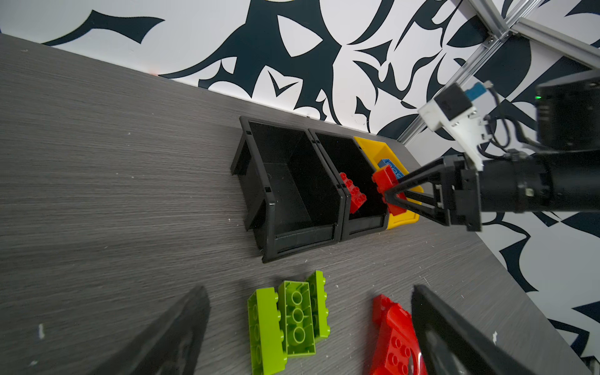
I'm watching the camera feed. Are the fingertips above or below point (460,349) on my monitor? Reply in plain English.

In the picture, the fingertips are above point (460,349).

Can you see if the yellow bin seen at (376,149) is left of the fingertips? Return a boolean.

false

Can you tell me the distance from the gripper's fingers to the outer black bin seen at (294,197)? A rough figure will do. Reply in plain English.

The fingertips are 27 cm from the outer black bin seen at (294,197).

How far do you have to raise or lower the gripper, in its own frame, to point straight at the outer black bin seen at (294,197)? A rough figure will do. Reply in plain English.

The TCP, moving up or down in gripper coordinates to center on the outer black bin seen at (294,197), needs to go 10 cm down.

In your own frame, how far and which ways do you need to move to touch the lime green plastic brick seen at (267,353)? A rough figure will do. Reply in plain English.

3 cm left, 12 cm down and 4 cm forward from the fingertips.

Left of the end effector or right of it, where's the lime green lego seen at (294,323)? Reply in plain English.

Confirmed: left.

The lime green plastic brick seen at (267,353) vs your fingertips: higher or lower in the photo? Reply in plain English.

The lime green plastic brick seen at (267,353) is lower in the photo.

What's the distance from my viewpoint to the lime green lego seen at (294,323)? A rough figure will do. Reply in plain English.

It's about 21 cm away.

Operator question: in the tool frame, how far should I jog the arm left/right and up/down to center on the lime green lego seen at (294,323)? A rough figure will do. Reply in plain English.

Aligning the claw with the lime green lego seen at (294,323) in the gripper's frame takes 1 cm left and 13 cm down.

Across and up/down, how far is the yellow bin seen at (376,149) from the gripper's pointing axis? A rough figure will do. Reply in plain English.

The alignment correction needed for the yellow bin seen at (376,149) in the gripper frame is 17 cm right and 7 cm down.

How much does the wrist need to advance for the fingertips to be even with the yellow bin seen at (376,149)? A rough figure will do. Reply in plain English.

41 cm.

